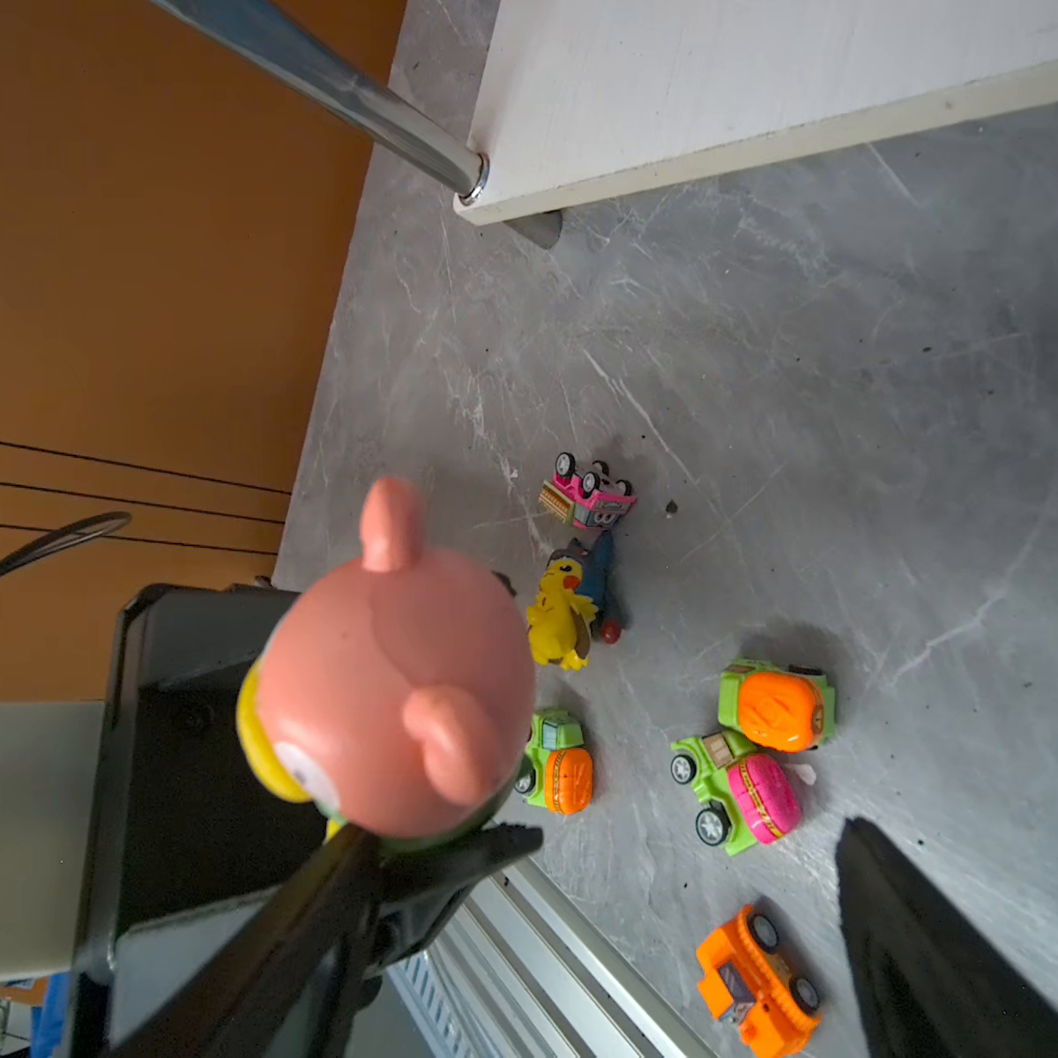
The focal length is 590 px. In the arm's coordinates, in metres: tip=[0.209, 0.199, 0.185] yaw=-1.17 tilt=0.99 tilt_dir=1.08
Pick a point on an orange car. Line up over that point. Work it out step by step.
Orange car: pixel (756, 975)
Going straight down, the gripper lands at: (927, 745)
Gap right in the picture ≈ -0.065 m
Gap up in the picture ≈ -0.081 m
Picture right, in the arm's axes = (cos(yaw), sin(yaw)) = (cos(-1.17), sin(-1.17)) = (0.390, -0.921)
Picture up, in the arm's axes = (-sin(yaw), cos(yaw)) = (0.921, 0.390)
Move = gap right × picture right + gap up × picture up = -0.065 × (0.390, -0.921) + (-0.081) × (0.921, 0.390) = (-0.100, 0.028) m
Goal = tip + move = (0.209, 0.199) + (-0.100, 0.028) = (0.109, 0.227) m
Length of the move = √((-0.100)² + 0.028²) = 0.104 m
Lined up before the move (within 0.02 m)? 0.104 ≥ 0.02, so no
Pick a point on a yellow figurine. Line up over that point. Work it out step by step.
Yellow figurine: pixel (560, 614)
Going straight down, the gripper lands at: (927, 745)
Gap right in the picture ≈ -0.149 m
Gap up in the picture ≈ 0.051 m
Picture right, in the arm's axes = (cos(yaw), sin(yaw)) = (cos(-1.17), sin(-1.17)) = (0.390, -0.921)
Picture up, in the arm's axes = (-sin(yaw), cos(yaw)) = (0.921, 0.390)
Move = gap right × picture right + gap up × picture up = -0.149 × (0.390, -0.921) + 0.051 × (0.921, 0.390) = (-0.011, 0.157) m
Goal = tip + move = (0.209, 0.199) + (-0.011, 0.157) = (0.198, 0.356) m
Length of the move = √((-0.011)² + 0.157²) = 0.157 m
Lined up before the move (within 0.02 m)? 0.157 ≥ 0.02, so no
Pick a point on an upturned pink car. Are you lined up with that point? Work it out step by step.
Upturned pink car: pixel (589, 495)
Going straight down, the gripper lands at: (927, 745)
Gap right in the picture ≈ -0.143 m
Gap up in the picture ≈ 0.111 m
Picture right, in the arm's axes = (cos(yaw), sin(yaw)) = (cos(-1.17), sin(-1.17)) = (0.390, -0.921)
Picture up, in the arm's axes = (-sin(yaw), cos(yaw)) = (0.921, 0.390)
Move = gap right × picture right + gap up × picture up = -0.143 × (0.390, -0.921) + 0.111 × (0.921, 0.390) = (0.046, 0.175) m
Goal = tip + move = (0.209, 0.199) + (0.046, 0.175) = (0.255, 0.374) m
Length of the move = √(0.046² + 0.175²) = 0.181 m
Lined up (within 0.02 m)? 0.181 ≥ 0.02, so no
